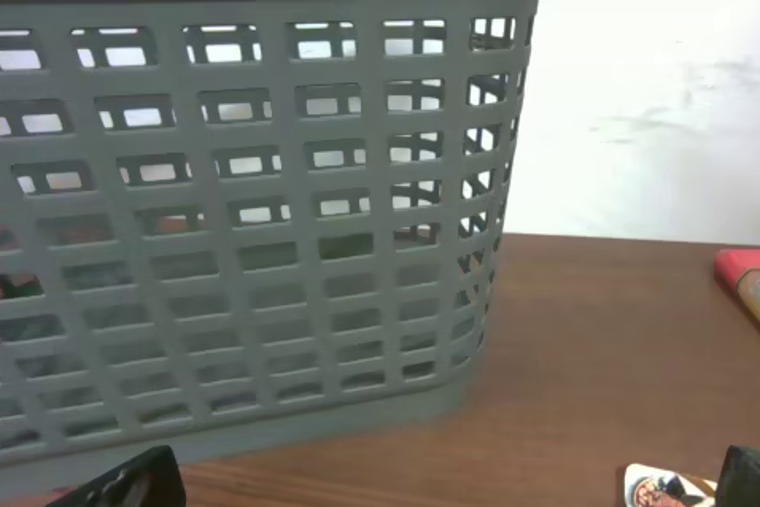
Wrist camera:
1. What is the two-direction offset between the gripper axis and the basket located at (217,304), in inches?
4.5 inches to the left and 1.6 inches down
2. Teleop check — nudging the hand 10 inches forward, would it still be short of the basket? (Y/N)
N
